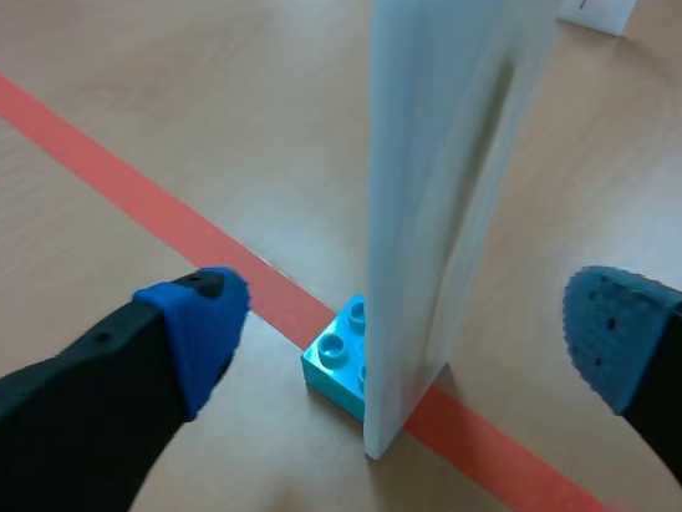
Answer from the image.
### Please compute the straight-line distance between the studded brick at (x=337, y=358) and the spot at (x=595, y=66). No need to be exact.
0.25 m.

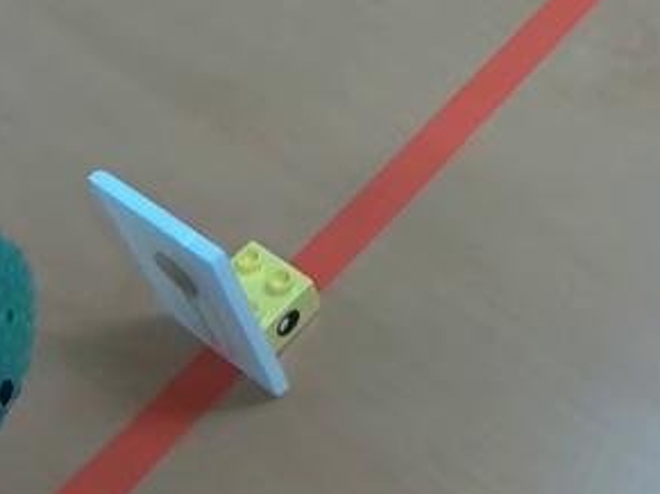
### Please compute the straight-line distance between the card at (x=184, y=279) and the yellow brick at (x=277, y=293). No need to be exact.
0.04 m.

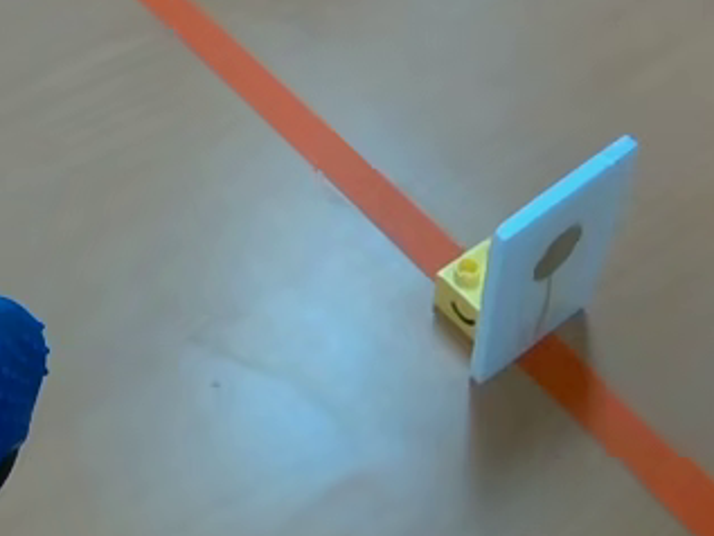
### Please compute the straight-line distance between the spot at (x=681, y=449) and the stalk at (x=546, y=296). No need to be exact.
0.07 m.

